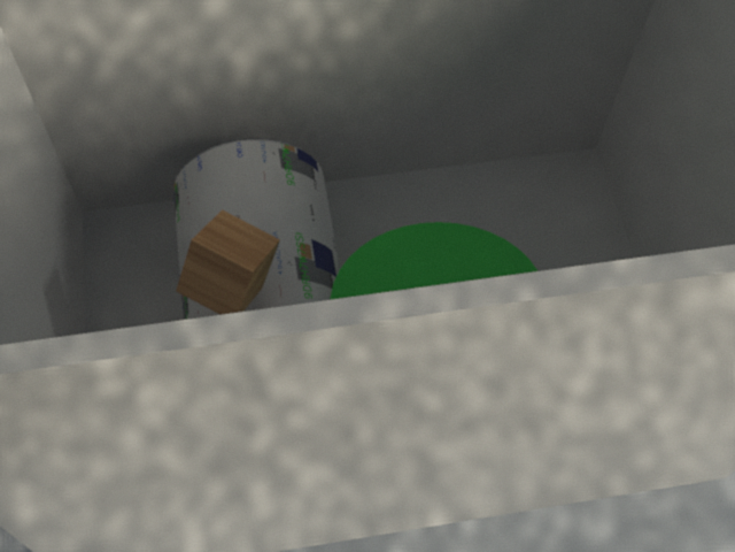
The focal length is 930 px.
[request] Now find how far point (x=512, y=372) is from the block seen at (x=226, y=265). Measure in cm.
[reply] 13.3
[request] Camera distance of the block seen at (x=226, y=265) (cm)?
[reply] 35.6
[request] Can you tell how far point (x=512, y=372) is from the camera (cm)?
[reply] 27.0
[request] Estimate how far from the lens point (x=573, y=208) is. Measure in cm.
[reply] 50.3
